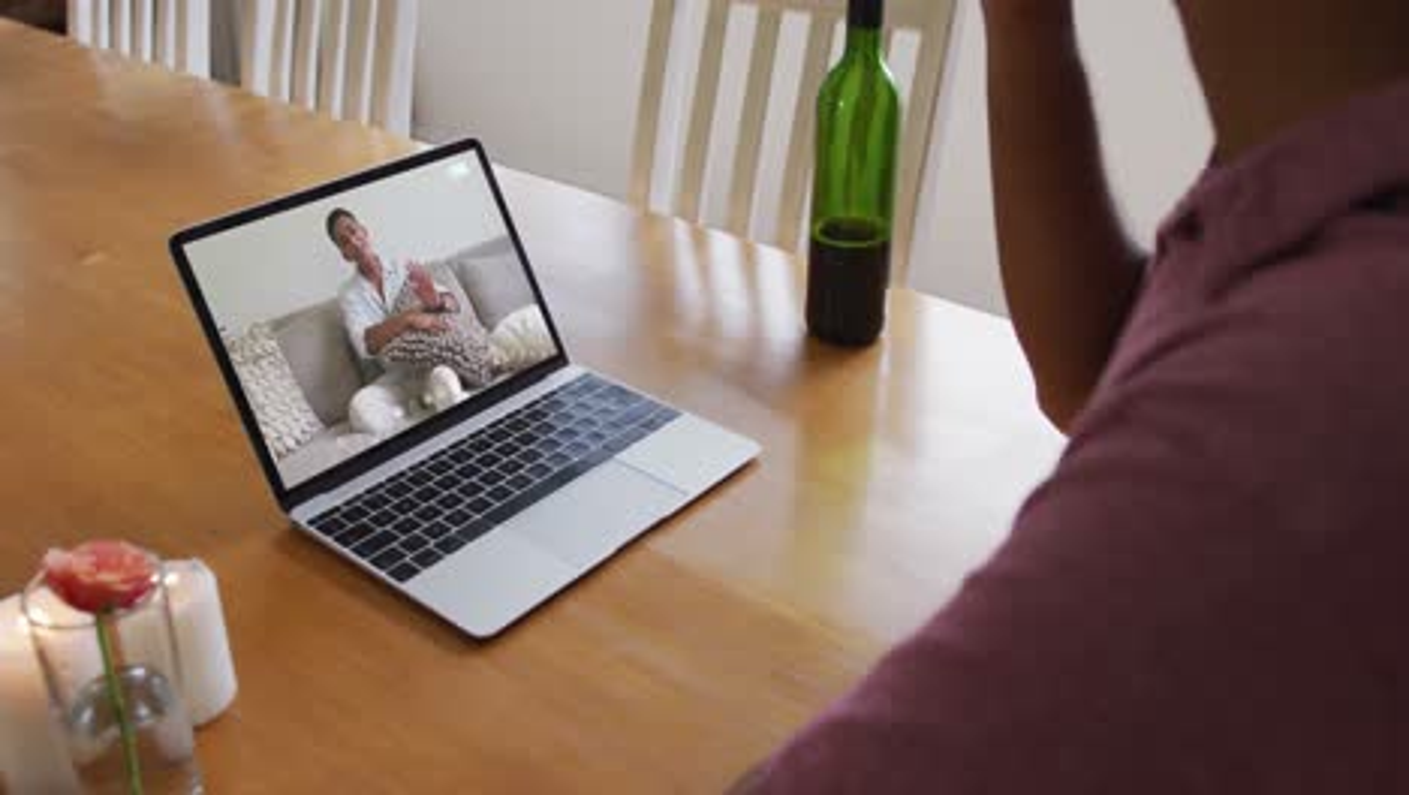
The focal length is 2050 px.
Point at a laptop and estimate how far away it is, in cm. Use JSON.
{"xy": [432, 389], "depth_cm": 147.1}
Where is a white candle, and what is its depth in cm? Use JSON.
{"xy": [200, 639], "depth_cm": 123.6}
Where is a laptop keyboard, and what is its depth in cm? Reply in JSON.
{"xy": [489, 477], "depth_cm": 144.4}
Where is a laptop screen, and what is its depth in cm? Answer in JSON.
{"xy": [368, 308], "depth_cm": 143.4}
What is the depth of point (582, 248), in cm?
183.0
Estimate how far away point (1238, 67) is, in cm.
98.5
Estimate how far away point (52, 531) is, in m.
1.406
